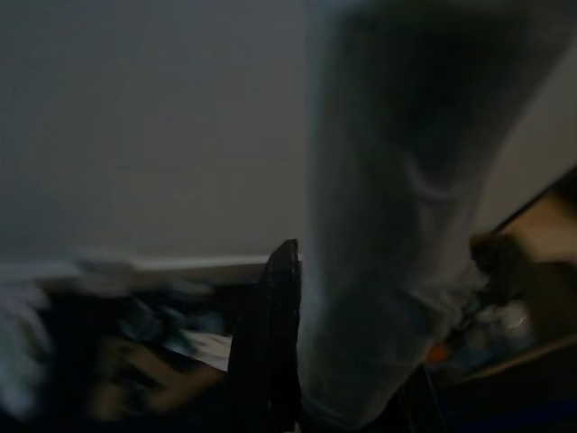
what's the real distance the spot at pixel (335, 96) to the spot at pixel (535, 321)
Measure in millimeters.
1033 mm
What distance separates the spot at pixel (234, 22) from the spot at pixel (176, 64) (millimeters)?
71 mm
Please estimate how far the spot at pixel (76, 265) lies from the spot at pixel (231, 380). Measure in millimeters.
608 mm
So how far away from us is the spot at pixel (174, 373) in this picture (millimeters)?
609 mm
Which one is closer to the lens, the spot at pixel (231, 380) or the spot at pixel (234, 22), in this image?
the spot at pixel (231, 380)
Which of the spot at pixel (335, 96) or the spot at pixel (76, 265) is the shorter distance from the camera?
the spot at pixel (335, 96)
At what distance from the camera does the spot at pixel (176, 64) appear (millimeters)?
360 mm
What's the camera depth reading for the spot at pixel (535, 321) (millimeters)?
852 mm
